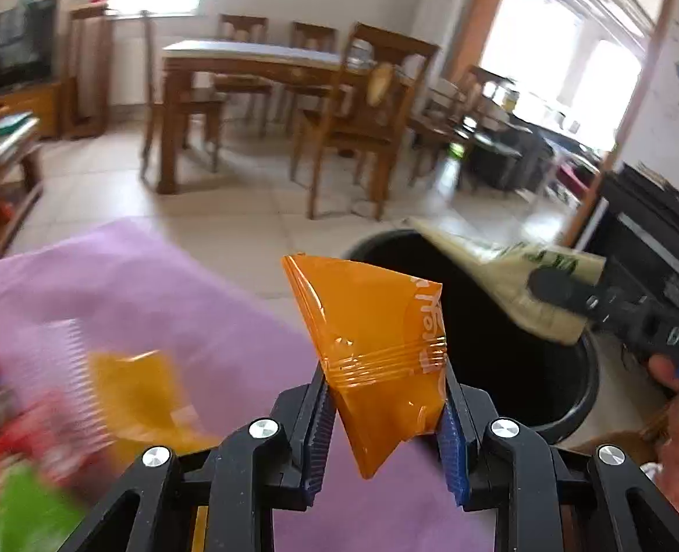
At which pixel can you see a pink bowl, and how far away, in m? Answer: There isn't a pink bowl in this view.
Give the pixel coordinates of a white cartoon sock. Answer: I don't see a white cartoon sock.
